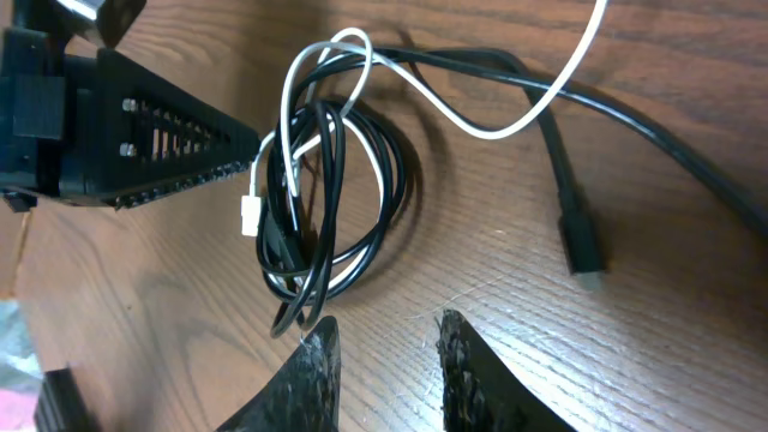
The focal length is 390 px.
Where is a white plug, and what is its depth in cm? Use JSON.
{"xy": [252, 202], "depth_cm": 25.5}
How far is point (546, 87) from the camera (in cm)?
15.0
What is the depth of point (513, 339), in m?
0.152
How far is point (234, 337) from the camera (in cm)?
26.6
